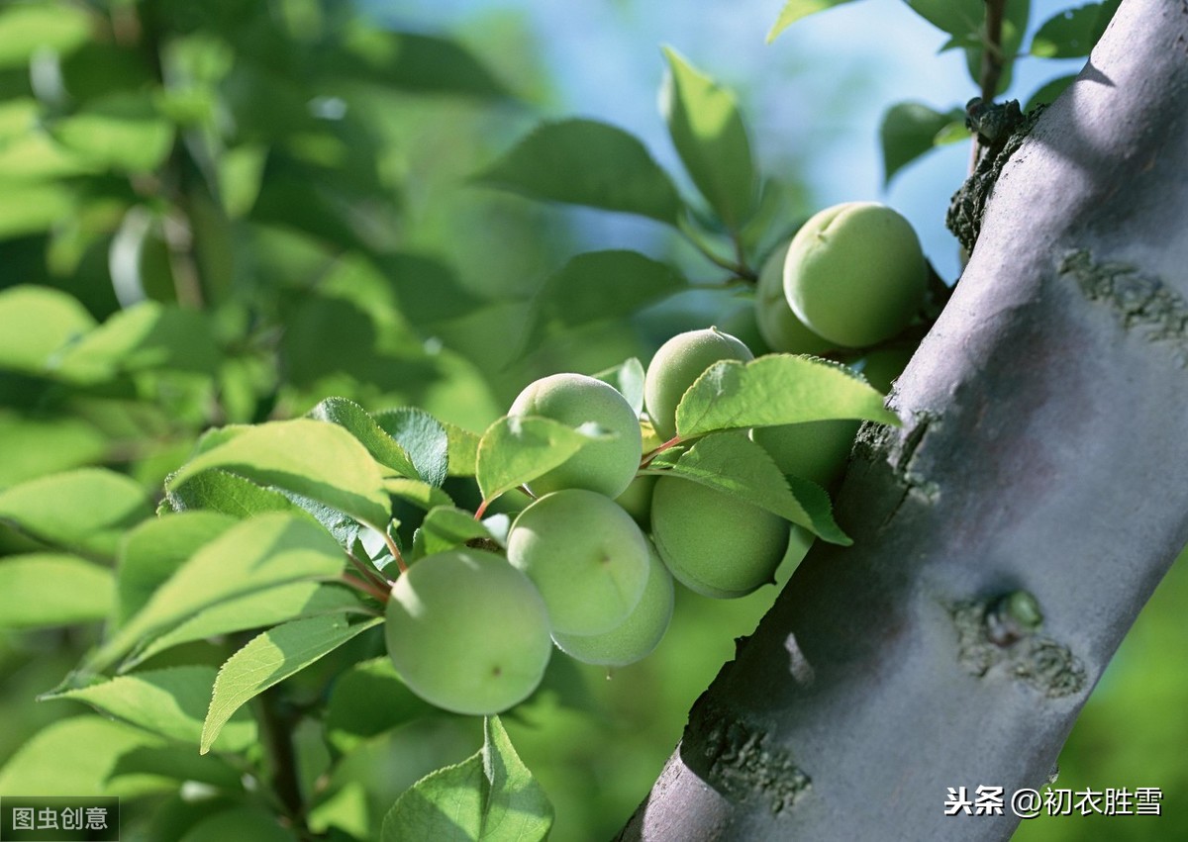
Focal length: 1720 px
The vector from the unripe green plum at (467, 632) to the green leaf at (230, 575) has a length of 2.0 inches.
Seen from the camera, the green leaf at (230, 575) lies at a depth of 10.7 inches.
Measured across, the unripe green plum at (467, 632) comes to 1.1 inches.
